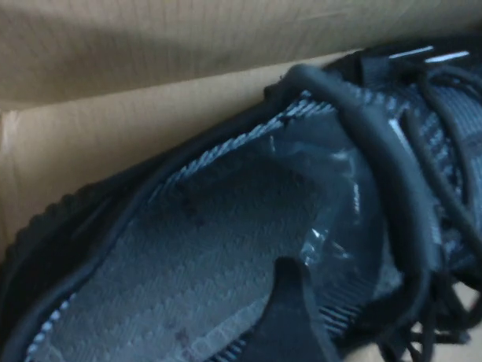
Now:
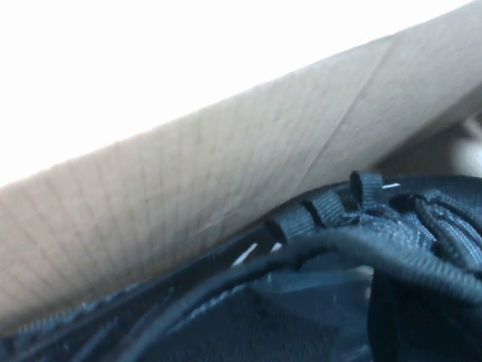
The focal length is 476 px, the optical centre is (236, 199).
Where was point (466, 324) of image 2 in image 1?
on the gripper
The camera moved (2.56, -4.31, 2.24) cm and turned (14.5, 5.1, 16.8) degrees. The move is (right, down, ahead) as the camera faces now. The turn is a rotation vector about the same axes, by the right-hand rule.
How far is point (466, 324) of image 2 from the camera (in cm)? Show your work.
In image 1: it moves with the camera, so can't triangulate
Depth ≈ 8.6 cm
